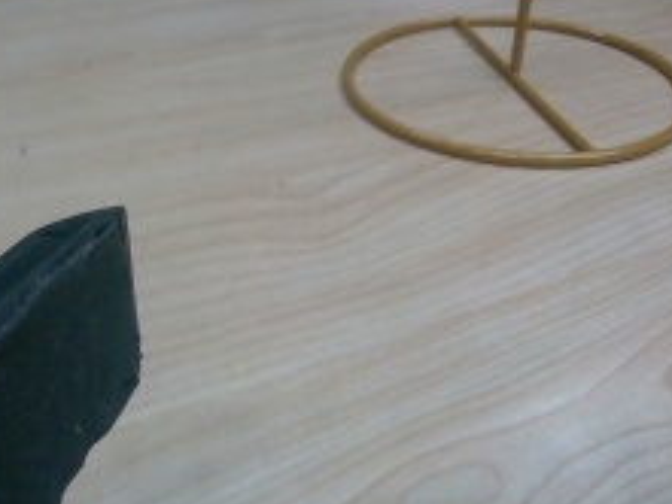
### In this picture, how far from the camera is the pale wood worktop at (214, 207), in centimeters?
23.3 centimeters

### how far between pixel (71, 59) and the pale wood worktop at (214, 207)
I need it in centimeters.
16.8 centimeters

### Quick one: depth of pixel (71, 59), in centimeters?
34.3 centimeters

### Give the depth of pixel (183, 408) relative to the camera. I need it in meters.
0.164 meters

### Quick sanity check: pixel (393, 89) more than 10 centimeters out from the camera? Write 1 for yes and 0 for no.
1

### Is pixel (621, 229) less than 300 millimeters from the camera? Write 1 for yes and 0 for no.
1

